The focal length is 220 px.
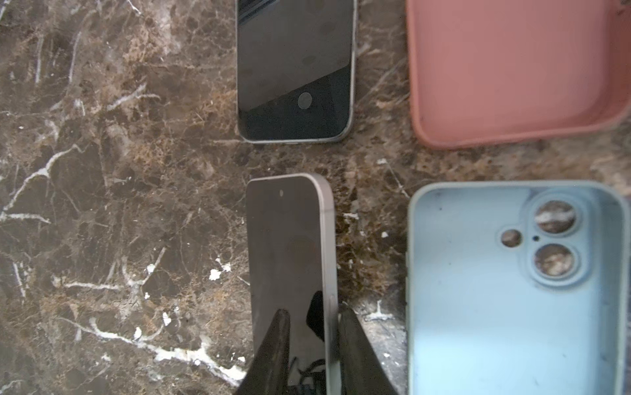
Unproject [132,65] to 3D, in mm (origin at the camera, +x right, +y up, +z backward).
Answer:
(-139, 96, -171)

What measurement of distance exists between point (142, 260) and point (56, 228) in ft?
0.397

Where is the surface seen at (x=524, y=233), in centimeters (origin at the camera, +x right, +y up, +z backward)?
(9.5, -1.5, -9.8)

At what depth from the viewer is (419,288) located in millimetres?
113

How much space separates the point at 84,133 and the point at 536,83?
1.028ft

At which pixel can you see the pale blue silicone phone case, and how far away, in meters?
(478, 308), 0.106 meters

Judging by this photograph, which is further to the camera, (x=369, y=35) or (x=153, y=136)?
(x=153, y=136)

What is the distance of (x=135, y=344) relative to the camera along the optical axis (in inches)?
7.42

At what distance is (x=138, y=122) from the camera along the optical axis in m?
0.172

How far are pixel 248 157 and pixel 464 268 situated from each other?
0.133 m

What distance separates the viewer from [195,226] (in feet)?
0.525

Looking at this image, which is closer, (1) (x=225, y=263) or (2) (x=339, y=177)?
(2) (x=339, y=177)

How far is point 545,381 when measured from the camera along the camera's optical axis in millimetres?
99

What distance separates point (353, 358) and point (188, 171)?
0.493 feet

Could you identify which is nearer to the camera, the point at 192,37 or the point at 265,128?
the point at 265,128

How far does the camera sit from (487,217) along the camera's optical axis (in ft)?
0.334

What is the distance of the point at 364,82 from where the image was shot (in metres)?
0.117

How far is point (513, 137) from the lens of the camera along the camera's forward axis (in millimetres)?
92
